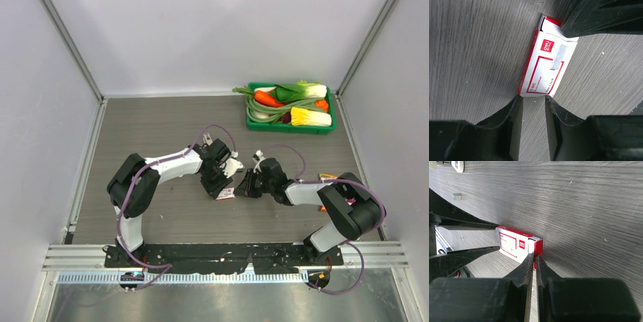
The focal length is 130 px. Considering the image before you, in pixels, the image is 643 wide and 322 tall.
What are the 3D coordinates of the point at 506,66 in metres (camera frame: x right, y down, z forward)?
(-0.029, -0.014, 0.128)

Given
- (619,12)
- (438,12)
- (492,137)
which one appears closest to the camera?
(492,137)

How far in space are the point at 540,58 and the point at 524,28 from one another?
0.029m

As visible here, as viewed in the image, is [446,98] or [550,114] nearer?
[550,114]

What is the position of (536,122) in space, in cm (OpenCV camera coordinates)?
(0.0, 5.8, 18.2)

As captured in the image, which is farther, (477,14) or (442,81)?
(442,81)

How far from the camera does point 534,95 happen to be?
0.142 meters

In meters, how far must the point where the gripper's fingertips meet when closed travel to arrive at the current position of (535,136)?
0.082

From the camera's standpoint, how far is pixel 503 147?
60 mm

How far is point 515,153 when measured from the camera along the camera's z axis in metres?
0.092

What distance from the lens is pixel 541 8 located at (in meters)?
0.108

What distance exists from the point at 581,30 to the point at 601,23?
0.014 metres

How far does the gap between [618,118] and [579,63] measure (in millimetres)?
117

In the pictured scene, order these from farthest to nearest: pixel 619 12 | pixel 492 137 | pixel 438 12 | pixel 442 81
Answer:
pixel 442 81
pixel 438 12
pixel 619 12
pixel 492 137

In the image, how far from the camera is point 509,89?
14.3 centimetres

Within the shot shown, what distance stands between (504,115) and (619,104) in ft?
0.622

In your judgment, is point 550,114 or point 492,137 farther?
point 550,114

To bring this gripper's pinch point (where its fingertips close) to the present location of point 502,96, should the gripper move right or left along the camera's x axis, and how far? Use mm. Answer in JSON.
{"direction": "left", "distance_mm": 34}

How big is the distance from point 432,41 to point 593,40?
0.145 m

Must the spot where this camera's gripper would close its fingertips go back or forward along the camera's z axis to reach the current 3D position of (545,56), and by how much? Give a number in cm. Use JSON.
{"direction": "back", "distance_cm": 3.1}

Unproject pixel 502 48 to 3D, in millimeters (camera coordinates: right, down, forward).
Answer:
(-30, -29, 118)

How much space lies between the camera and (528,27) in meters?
0.113

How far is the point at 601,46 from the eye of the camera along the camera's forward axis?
0.456 ft

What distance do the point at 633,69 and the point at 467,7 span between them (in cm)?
19.4

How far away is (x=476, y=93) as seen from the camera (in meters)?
0.137

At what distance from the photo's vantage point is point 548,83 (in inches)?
5.36

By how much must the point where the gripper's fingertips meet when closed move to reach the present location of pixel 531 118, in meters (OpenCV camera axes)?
(-0.003, 0.032, 0.027)
